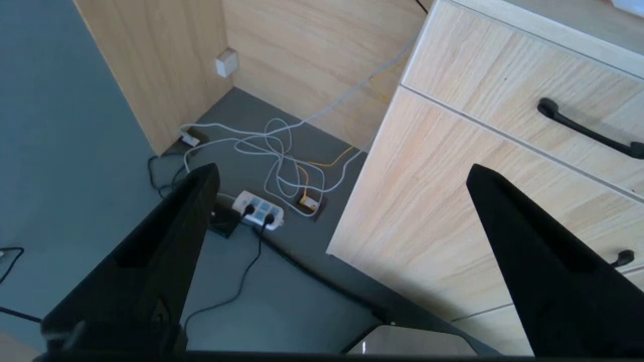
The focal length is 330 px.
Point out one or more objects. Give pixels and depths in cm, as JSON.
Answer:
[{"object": "dimmer grey floor", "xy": [90, 150], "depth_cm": 99.2}]

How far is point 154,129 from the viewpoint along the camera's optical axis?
1028mm

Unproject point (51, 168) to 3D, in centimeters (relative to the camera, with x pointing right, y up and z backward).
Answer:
(-80.4, 4.5, -99.2)

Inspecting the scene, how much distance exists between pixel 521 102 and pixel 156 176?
40.39 inches

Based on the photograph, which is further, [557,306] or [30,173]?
[30,173]

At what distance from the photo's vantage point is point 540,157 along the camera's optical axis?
0.426 metres

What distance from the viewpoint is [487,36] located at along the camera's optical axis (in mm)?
350

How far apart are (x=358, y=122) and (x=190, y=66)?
0.558m

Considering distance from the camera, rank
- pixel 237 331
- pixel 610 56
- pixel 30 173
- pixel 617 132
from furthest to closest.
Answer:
1. pixel 30 173
2. pixel 237 331
3. pixel 617 132
4. pixel 610 56

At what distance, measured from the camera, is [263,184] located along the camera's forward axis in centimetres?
110.4

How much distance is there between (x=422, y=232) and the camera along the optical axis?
0.681 meters

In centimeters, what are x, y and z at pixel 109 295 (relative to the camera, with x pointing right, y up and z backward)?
(-4.6, -2.4, -7.2)

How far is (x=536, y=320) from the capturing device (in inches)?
3.60

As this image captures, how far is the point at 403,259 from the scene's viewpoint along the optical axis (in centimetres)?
80.6

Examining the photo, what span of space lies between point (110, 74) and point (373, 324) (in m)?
0.996

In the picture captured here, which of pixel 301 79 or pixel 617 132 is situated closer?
pixel 617 132

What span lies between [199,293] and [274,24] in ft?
2.636

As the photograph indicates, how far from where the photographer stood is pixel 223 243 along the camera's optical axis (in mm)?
1012
